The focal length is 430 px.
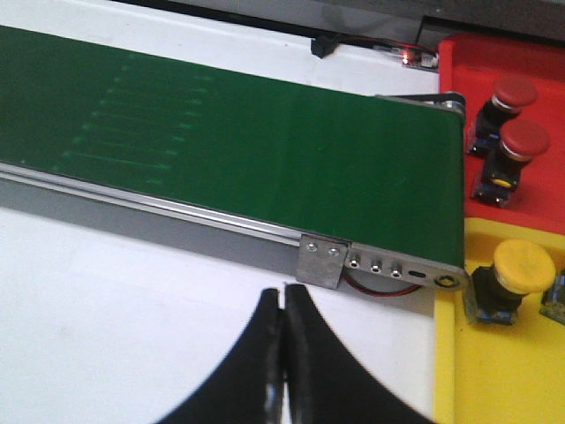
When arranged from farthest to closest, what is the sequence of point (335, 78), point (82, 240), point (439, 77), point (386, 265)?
1. point (335, 78)
2. point (439, 77)
3. point (82, 240)
4. point (386, 265)

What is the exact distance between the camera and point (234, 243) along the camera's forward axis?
0.374 meters

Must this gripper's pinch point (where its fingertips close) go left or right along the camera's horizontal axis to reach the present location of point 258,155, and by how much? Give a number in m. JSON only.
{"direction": "left", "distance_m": 0.022}

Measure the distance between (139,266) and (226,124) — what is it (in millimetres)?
137

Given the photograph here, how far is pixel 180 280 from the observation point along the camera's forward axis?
352 millimetres

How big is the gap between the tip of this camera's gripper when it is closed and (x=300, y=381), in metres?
0.042

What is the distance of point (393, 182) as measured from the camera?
32.9 centimetres

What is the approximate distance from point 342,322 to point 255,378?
27.5cm

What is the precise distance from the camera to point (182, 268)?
1.174ft

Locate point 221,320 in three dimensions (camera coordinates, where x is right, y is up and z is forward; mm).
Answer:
(-50, -91, 334)

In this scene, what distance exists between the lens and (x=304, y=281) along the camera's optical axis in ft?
1.151

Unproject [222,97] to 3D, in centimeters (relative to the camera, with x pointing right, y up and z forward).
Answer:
(-5.5, 9.1, 37.5)

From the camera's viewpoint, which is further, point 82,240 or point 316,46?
point 316,46

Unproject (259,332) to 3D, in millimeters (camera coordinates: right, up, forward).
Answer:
(-5, -27, 89)

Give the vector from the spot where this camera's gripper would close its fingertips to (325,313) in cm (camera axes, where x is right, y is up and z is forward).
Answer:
(3.1, -5.5, 22.3)

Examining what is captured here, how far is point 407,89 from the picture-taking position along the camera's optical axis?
0.500 m

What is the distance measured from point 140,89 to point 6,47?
0.141 metres

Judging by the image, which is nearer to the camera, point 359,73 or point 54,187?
point 54,187

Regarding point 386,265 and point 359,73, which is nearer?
point 386,265

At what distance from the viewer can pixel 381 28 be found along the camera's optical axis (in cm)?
52.6

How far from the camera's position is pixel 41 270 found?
353 millimetres

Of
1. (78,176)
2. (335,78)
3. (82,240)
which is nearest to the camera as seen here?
(78,176)

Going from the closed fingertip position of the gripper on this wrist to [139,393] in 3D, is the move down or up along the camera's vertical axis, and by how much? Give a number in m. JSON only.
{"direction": "down", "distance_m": 0.100}

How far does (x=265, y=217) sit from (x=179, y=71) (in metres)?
0.174

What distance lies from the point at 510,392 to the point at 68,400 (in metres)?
0.307

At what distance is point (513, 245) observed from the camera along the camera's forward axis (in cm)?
29.0

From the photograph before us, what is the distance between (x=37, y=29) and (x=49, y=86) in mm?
220
